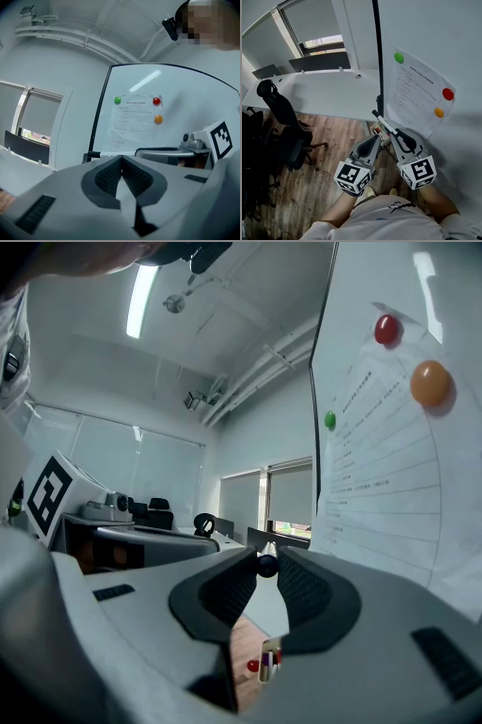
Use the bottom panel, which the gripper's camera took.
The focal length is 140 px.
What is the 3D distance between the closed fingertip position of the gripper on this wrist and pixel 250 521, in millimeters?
1928

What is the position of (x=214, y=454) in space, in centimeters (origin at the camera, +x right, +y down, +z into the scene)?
(-55.6, -58.4, 290.4)

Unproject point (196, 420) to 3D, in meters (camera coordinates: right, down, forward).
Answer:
(-0.921, -1.236, 2.711)

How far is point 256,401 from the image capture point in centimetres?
202.2

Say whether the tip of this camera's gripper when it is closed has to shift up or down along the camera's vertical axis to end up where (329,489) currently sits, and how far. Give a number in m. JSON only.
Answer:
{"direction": "up", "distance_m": 0.041}

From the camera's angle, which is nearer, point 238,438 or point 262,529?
point 262,529

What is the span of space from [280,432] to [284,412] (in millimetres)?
265

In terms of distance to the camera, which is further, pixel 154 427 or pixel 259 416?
pixel 154 427

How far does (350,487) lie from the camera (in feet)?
0.43

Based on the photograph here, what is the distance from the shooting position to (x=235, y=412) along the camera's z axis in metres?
2.55

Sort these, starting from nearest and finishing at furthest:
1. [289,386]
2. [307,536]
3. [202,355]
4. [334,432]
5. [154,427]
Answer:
[334,432] < [307,536] < [289,386] < [202,355] < [154,427]

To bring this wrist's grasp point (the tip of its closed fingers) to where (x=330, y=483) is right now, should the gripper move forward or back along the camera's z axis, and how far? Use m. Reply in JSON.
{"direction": "forward", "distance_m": 0.077}

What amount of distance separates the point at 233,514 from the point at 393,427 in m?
2.37

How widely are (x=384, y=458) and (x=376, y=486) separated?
0.086ft

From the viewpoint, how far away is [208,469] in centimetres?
284.1

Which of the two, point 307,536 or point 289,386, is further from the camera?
point 289,386

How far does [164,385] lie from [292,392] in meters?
2.42

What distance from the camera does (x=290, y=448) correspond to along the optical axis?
1.42 meters

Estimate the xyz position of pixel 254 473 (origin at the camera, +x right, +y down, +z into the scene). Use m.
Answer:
(0.178, -0.127, 1.999)

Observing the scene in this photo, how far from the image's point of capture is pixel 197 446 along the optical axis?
2740 millimetres

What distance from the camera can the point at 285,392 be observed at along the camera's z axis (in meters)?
1.52

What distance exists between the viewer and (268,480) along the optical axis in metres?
1.75

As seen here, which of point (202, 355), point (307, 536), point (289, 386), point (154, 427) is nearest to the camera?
point (307, 536)

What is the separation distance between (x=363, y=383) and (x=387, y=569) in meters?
0.18

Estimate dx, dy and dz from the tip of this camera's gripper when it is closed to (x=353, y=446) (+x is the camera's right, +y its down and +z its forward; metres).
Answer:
(0.118, -0.094, 0.025)

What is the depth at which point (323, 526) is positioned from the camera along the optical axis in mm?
175

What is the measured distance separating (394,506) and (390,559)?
0.127ft
